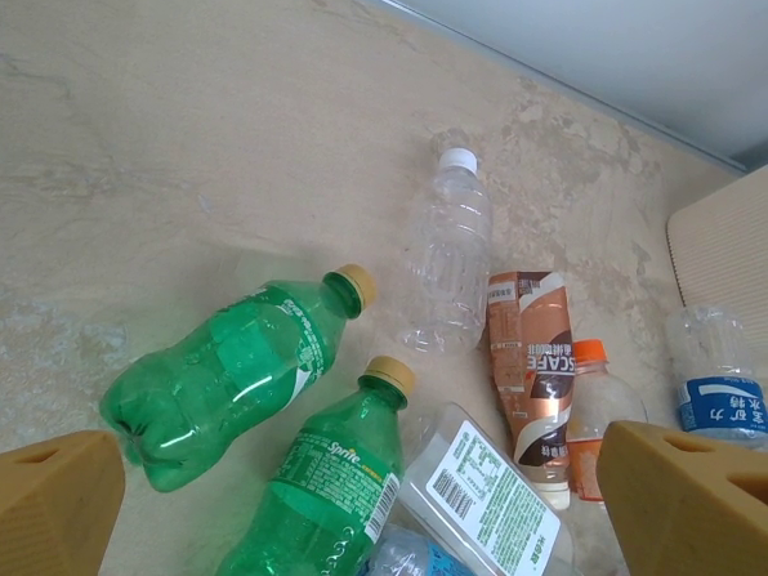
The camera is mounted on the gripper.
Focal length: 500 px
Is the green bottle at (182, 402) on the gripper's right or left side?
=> left
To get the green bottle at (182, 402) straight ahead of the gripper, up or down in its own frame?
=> down
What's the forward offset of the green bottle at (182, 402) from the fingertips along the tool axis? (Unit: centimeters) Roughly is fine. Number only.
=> 10
